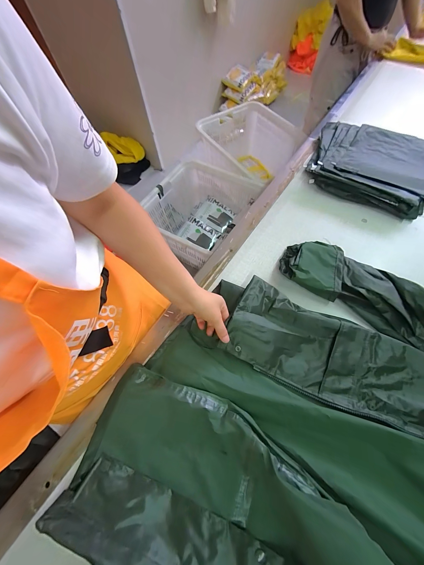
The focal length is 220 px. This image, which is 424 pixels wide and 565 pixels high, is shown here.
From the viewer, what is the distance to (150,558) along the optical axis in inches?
11.53

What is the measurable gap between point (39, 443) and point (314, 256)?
1.179 meters

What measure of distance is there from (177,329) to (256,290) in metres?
0.186

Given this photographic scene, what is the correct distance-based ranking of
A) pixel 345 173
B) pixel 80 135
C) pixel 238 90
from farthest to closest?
pixel 238 90 → pixel 345 173 → pixel 80 135

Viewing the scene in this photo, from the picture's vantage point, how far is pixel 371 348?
0.403m

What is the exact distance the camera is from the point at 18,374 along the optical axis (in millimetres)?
223

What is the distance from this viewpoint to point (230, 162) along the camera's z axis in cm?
139.9

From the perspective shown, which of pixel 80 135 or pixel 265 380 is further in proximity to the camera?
pixel 265 380

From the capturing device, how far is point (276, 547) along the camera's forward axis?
0.967 ft

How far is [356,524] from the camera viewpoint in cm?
27.3

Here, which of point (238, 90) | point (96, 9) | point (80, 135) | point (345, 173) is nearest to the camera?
point (80, 135)

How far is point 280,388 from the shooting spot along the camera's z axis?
0.401m

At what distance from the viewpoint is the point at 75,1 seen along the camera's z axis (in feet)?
3.605

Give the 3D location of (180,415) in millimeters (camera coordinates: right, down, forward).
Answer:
(-52, 224, 370)

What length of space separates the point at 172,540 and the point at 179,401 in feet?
0.570

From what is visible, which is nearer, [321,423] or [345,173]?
[321,423]

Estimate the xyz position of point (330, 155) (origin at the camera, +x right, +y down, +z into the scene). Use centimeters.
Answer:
(38.0, -40.6, 68.7)

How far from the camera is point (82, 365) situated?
1.095 feet

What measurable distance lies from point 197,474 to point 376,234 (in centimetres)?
66.2

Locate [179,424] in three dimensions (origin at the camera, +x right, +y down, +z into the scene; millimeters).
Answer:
(-53, 239, 369)

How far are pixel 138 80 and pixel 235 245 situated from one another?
146.0 cm

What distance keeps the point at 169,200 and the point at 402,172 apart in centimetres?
114.3

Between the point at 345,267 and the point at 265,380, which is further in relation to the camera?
the point at 345,267
